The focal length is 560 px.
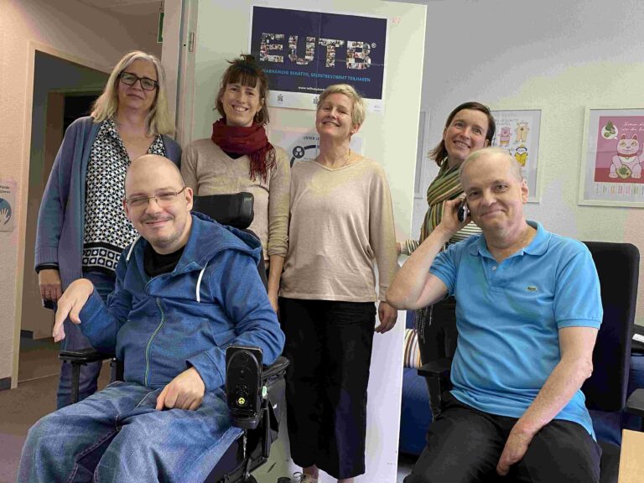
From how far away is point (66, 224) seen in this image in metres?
2.07

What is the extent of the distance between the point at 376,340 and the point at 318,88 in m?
1.19

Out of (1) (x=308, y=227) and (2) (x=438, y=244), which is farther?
(1) (x=308, y=227)

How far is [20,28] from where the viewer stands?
4293 millimetres

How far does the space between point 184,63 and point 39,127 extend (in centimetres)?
389

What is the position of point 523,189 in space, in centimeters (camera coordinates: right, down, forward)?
(58, -15, 160)

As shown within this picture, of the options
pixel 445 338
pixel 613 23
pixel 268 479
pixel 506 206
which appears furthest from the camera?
pixel 613 23

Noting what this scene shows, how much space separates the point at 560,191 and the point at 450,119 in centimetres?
220

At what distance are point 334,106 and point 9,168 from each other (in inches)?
123

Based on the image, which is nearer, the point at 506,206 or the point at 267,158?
the point at 506,206

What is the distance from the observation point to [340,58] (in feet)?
8.45

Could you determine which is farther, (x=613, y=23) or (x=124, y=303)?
(x=613, y=23)

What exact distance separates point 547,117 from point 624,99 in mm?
516

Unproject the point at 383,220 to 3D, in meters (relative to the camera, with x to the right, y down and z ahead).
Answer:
(0.26, -0.09, 2.31)

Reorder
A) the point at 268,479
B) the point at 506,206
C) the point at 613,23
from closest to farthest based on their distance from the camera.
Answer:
the point at 506,206, the point at 268,479, the point at 613,23

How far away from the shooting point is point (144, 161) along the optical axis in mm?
1617

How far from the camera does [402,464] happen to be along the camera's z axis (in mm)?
2932

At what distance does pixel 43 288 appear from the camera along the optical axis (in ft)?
6.81

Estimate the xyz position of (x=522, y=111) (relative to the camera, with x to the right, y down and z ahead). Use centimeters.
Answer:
(152, -98, 421)

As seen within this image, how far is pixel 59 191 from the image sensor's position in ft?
6.97

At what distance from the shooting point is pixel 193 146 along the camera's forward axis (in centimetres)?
234

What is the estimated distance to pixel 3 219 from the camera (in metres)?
4.17

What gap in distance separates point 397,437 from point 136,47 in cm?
490
